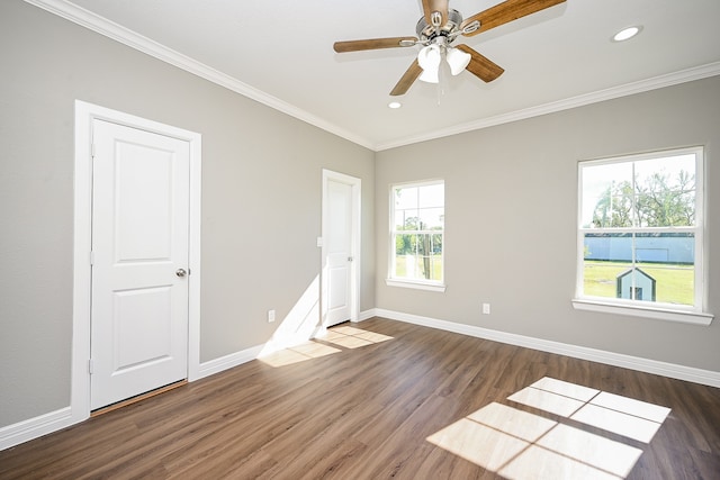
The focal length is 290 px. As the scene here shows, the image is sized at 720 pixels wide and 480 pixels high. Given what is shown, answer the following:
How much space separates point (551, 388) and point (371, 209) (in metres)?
3.22

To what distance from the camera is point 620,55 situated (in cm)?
240

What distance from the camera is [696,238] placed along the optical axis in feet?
8.66

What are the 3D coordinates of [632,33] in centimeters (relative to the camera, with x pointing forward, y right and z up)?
(213, 200, 152)

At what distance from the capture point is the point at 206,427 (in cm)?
195

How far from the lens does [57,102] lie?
1910mm

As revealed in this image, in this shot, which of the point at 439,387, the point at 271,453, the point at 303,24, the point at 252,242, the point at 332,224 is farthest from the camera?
the point at 332,224

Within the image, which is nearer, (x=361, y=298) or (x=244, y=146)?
(x=244, y=146)

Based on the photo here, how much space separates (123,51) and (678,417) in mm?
4875

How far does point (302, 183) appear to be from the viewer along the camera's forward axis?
140 inches

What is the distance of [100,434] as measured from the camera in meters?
1.87

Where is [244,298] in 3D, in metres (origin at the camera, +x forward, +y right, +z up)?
(2.96, -1.17, -0.60)

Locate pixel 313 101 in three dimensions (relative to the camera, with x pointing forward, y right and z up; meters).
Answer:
(3.27, -0.53, 1.56)

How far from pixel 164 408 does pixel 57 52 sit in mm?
2558

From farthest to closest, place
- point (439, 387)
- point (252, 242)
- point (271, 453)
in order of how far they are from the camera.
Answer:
point (252, 242) → point (439, 387) → point (271, 453)

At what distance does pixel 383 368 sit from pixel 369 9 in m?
2.96

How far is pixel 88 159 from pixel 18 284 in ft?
2.94

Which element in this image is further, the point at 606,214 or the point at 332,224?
the point at 332,224

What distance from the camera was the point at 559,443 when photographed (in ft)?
6.00

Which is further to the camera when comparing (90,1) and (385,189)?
(385,189)

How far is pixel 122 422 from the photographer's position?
78.5 inches

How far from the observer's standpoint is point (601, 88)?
2.91 metres

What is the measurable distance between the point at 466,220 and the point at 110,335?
12.6 feet
